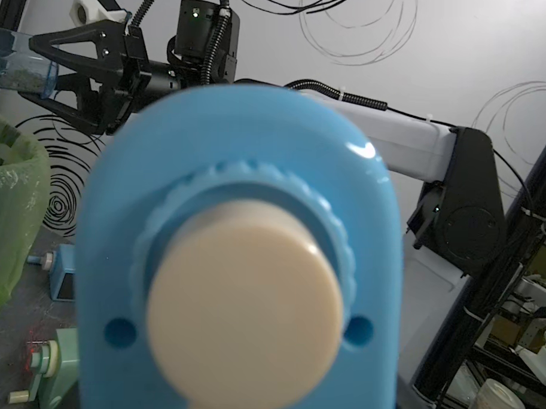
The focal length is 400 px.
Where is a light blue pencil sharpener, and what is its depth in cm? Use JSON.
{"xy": [240, 234], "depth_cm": 5.5}
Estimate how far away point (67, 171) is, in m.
0.83
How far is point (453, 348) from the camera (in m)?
0.73
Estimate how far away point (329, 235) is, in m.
0.06
